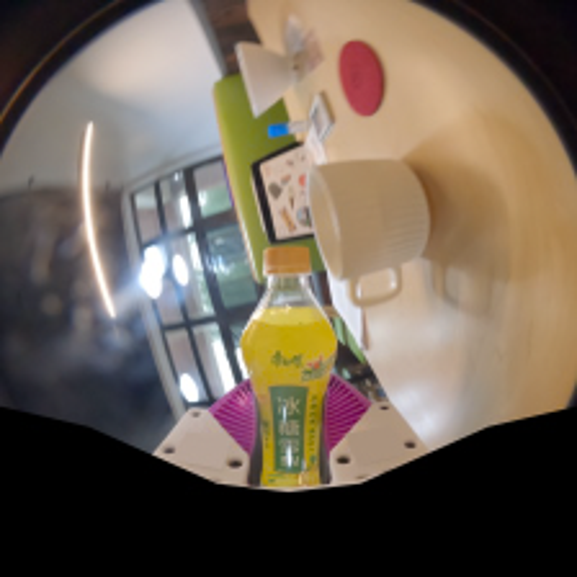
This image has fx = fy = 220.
Which object lies further away from the lens, the point at [145, 374] or the white cup @ [374, 215]?
Answer: The point at [145, 374]
Which object lies further away from the lens, the point at [215, 269] or the point at [472, 292]?
Answer: The point at [215, 269]
Which object lies further away from the lens, the point at [191, 287] or the point at [410, 410]?
Answer: The point at [191, 287]
Which object lies further away from the lens, the point at [287, 160] or the point at [235, 248]?
Answer: The point at [235, 248]
How far is the white cup @ [374, 215] away from the point at [215, 269]?
Answer: Around 10.2 ft
